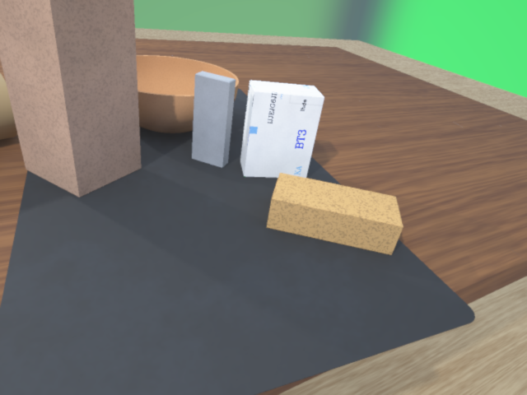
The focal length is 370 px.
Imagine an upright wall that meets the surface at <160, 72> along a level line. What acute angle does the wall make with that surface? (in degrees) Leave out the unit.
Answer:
18
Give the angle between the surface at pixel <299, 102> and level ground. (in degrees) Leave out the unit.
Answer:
90
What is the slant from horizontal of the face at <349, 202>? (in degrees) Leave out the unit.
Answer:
0
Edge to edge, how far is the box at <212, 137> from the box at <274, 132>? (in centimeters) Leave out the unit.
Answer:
1.2
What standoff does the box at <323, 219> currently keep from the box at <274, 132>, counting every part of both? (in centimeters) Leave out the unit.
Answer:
3.7
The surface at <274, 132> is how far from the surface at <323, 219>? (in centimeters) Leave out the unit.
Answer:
9.4
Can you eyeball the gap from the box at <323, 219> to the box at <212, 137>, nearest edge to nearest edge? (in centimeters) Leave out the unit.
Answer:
6.5
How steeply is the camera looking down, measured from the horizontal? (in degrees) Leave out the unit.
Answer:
32
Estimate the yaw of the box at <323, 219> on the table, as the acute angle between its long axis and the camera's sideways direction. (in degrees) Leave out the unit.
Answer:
10
